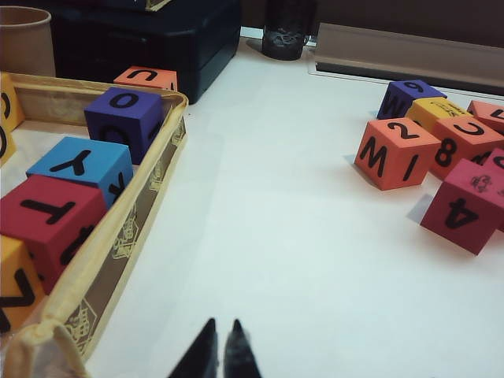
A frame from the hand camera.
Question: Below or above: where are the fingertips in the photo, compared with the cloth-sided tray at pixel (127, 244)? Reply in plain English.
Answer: In the photo, the fingertips are below the cloth-sided tray at pixel (127, 244).

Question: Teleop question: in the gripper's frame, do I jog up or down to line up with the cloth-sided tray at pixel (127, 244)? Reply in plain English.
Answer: In gripper coordinates, the vertical direction toward the cloth-sided tray at pixel (127, 244) is down.

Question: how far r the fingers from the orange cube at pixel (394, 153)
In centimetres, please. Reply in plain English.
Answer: The gap from the gripper tips to the orange cube at pixel (394, 153) is around 27.9 cm.

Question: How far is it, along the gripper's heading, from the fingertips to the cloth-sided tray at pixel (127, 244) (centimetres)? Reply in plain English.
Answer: The fingertips would draw level with the cloth-sided tray at pixel (127, 244) after a forward move of 13.1 cm.

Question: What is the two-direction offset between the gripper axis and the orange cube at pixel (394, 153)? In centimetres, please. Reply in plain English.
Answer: The alignment correction needed for the orange cube at pixel (394, 153) in the gripper's own frame is 13.1 cm to the right and 5.1 cm down.

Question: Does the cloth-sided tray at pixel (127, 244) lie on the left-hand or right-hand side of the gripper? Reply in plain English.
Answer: Relative to the end effector, the cloth-sided tray at pixel (127, 244) falls on the left.

